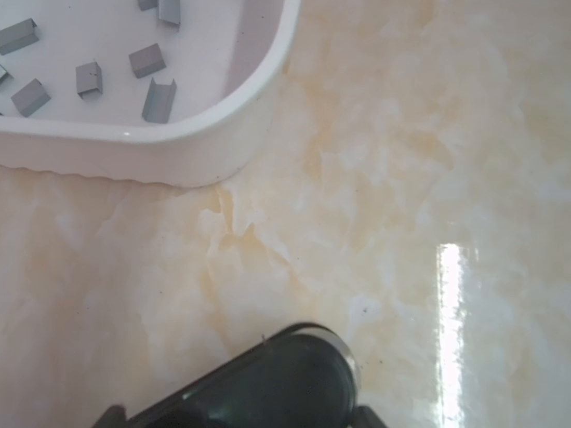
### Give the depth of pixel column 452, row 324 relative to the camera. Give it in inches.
Maybe 6.1 in.

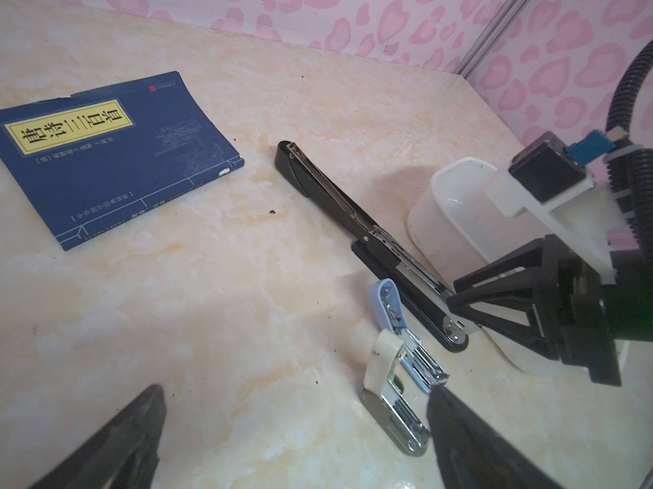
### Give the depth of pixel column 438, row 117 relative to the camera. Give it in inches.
Maybe 23.0 in.

